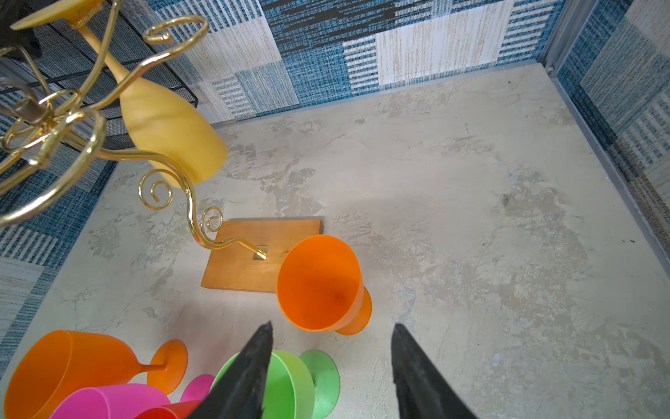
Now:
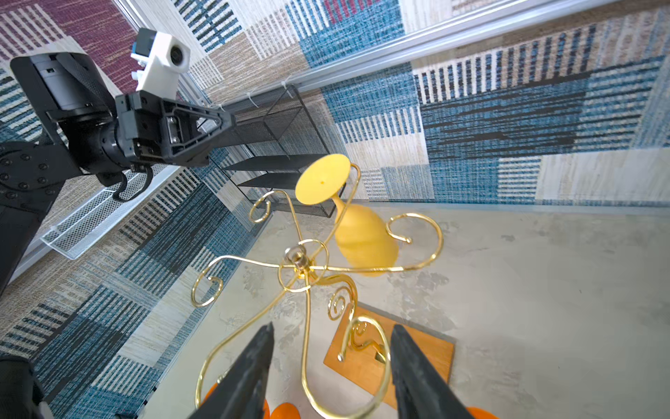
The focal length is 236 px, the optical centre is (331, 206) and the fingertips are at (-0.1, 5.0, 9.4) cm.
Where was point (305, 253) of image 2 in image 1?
[36, 98]
